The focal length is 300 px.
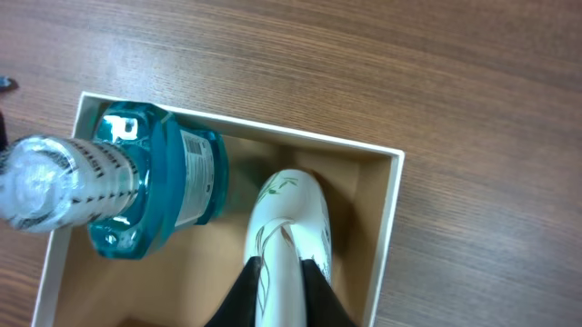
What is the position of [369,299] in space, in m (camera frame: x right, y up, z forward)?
(0.044, -0.074, 0.159)

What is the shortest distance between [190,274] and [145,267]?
4.1 centimetres

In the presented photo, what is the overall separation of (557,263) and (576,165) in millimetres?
87

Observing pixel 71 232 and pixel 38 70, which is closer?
pixel 71 232

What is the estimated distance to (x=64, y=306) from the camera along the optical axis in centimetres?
18.2

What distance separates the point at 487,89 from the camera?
26.0 cm

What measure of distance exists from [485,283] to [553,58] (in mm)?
208

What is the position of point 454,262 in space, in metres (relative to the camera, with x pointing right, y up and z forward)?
(0.145, -0.088, 0.255)

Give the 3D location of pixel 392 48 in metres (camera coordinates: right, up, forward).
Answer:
(0.094, 0.103, 0.264)

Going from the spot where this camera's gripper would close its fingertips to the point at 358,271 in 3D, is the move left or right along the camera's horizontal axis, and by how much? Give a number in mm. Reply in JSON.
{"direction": "right", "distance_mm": 48}

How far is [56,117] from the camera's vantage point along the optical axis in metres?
0.274

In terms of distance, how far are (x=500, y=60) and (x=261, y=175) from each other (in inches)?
9.31

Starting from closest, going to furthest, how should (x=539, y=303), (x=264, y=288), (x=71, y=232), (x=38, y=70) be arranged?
(x=264, y=288), (x=71, y=232), (x=539, y=303), (x=38, y=70)

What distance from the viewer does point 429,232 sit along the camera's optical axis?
25.7 cm

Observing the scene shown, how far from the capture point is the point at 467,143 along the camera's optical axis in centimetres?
25.9

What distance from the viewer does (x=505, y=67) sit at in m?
0.260

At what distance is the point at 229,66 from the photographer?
0.269 m

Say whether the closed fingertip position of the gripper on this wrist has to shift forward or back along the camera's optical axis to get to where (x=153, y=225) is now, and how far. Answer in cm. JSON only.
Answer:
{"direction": "forward", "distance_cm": 4.3}

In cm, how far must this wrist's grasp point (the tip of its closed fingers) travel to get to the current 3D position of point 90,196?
6.9

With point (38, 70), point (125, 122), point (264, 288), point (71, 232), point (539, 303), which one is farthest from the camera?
point (38, 70)

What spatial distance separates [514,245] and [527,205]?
37mm

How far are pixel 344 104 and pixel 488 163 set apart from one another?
0.137 meters

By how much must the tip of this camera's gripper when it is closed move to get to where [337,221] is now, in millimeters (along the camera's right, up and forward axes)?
(44, -17, 164)

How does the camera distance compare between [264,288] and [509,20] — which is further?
[509,20]

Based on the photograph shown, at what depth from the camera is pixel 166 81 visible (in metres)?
0.271

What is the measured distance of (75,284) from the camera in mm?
188
